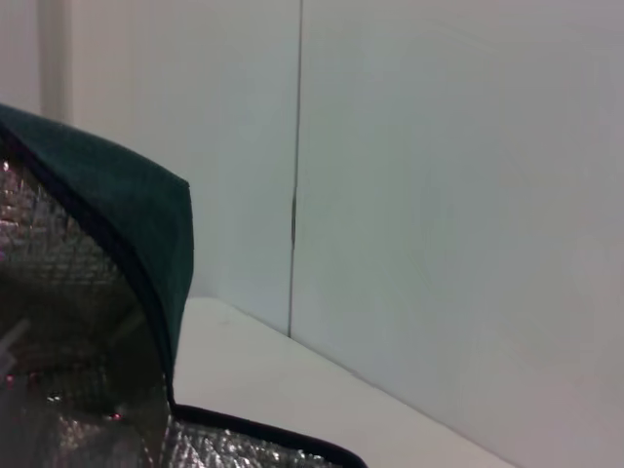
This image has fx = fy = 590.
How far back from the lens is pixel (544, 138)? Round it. 0.38 m
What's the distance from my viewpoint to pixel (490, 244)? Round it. 0.42 m
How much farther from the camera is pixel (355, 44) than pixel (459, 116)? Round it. 0.07 m
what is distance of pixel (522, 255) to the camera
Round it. 0.40 m
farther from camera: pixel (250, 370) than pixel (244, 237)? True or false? false
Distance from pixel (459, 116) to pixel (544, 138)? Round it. 0.07 m
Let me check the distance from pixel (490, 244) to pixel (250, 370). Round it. 0.24 m
